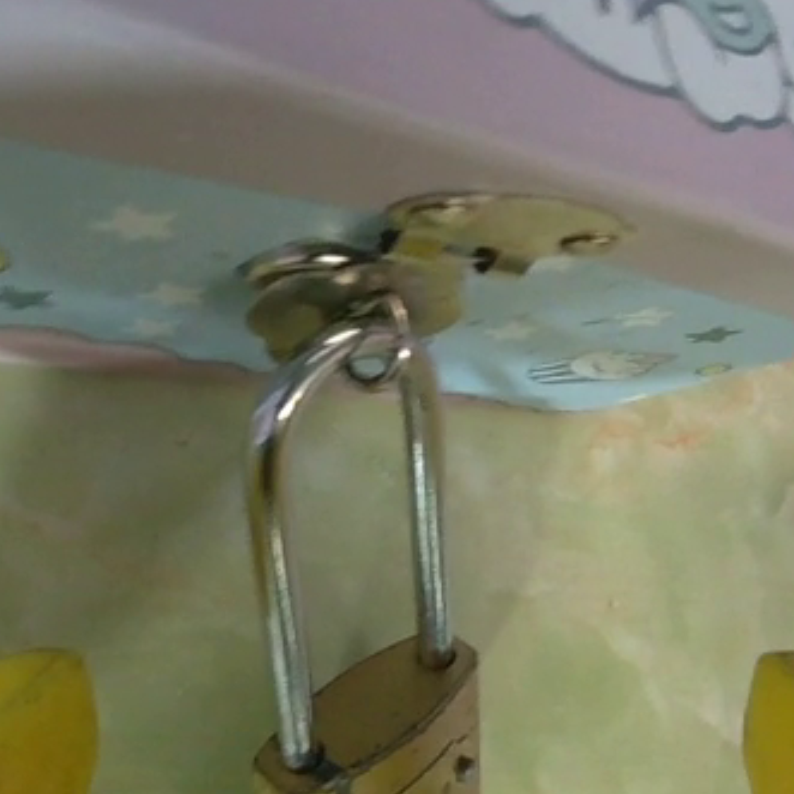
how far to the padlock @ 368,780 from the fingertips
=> 1.9cm.
